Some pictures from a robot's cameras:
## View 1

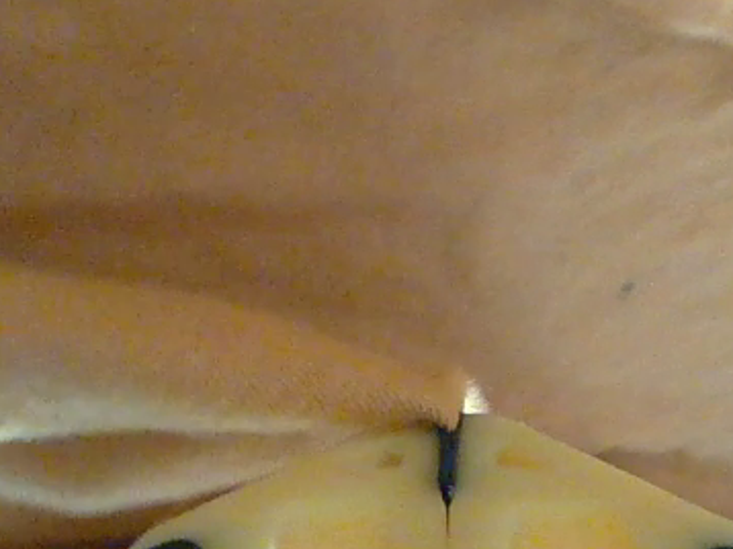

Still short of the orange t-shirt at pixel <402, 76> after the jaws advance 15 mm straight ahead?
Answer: Yes.
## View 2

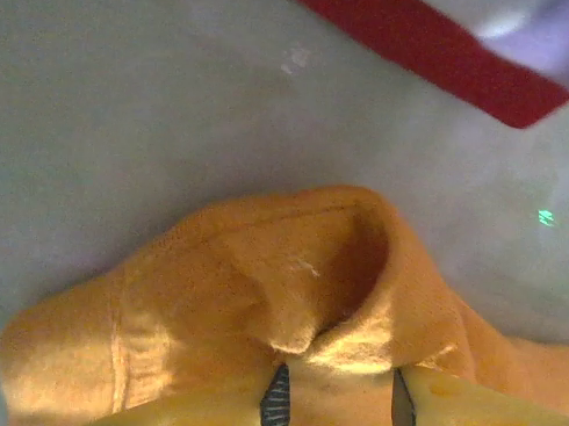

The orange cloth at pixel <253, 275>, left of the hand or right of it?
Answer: That's left.
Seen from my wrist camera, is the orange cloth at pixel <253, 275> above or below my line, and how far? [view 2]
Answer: Moving 22 mm up aligns it.
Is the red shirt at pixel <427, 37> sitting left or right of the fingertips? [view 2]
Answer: I'm going with right.
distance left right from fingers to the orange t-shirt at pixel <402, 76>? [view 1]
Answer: It comes to 7 mm to the left.
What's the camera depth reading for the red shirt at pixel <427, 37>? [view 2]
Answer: That's 69 mm.
